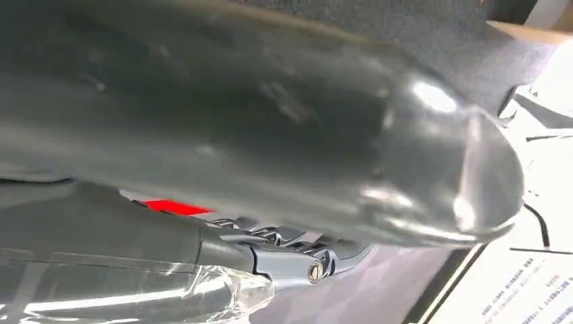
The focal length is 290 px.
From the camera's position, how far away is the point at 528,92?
2.959 meters

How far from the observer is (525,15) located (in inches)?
89.05

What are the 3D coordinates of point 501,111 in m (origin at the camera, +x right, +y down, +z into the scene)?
(2.144, -0.531, 2.884)

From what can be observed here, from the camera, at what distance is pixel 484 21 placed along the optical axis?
2022 millimetres

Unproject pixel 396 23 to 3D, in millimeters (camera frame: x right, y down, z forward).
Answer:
(605, -781, 1604)

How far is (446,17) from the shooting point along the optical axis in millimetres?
1796

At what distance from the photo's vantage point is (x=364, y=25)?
150.0 cm

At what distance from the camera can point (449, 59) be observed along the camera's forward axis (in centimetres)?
202.2

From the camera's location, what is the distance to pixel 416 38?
1.745 m

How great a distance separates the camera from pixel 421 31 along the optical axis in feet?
5.719

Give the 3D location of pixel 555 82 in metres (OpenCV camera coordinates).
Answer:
(3.027, -0.929, 3.266)

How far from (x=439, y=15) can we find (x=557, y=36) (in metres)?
0.737

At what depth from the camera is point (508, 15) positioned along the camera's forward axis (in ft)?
7.054
